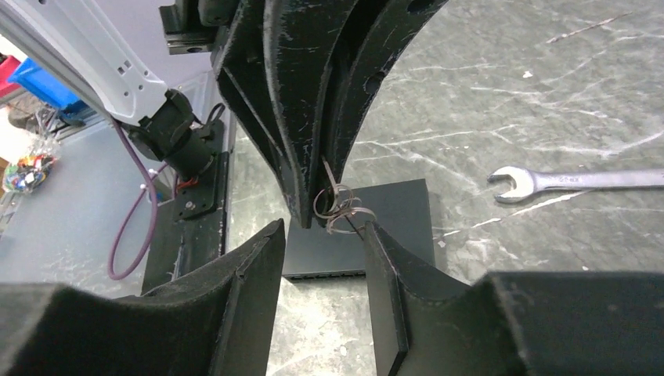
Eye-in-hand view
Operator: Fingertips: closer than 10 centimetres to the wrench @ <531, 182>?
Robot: No
